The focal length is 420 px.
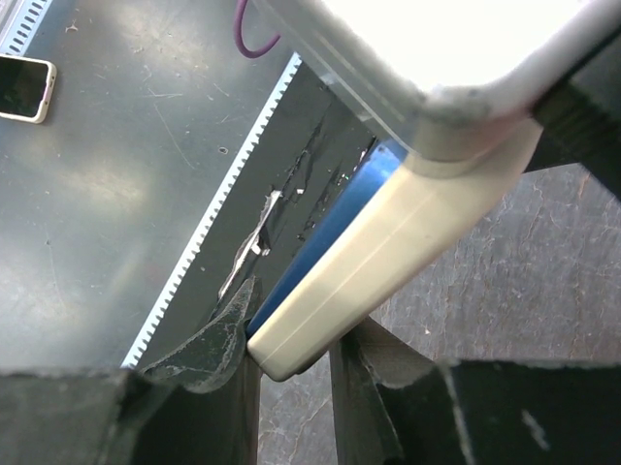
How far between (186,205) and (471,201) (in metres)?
0.46

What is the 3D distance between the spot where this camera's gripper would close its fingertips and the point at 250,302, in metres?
0.04

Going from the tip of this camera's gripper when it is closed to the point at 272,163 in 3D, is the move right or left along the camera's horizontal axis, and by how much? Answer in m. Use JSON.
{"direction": "left", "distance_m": 0.039}

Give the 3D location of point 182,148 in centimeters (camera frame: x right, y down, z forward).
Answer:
(-15.1, -9.9, 49.1)

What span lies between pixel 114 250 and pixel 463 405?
1.730ft

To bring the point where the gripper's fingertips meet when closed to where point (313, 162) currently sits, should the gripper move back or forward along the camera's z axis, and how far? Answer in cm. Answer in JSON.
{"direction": "forward", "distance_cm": 31.0}

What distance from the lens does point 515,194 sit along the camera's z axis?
0.42 meters

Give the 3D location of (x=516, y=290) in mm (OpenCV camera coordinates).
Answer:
(203, 57, 414)

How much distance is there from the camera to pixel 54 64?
53.4 centimetres

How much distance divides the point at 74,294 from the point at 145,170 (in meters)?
0.18

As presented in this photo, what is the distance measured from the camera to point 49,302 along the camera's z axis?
0.51 m

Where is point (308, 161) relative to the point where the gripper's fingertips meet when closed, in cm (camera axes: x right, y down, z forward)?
(0.2, -9.6, 31.2)

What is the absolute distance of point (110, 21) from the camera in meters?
0.52

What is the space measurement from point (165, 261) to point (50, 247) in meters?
0.16

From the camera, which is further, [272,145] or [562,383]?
[272,145]

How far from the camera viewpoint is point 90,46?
1.722 feet

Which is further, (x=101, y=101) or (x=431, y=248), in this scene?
(x=101, y=101)

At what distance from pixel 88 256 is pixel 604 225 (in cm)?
56.5

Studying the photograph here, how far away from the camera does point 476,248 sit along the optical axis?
424 mm

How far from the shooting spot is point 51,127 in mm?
528

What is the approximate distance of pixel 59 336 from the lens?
0.51m

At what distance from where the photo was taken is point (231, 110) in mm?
482

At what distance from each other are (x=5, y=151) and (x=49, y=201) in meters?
0.10

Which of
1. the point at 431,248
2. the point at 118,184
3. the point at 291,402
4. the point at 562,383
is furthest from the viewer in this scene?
the point at 118,184

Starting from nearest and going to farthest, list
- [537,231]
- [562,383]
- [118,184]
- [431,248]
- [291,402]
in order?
1. [562,383]
2. [431,248]
3. [537,231]
4. [291,402]
5. [118,184]

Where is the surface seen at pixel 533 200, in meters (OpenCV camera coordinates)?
(0.221, -0.032, 0.416)

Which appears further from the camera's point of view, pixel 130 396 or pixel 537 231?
pixel 537 231
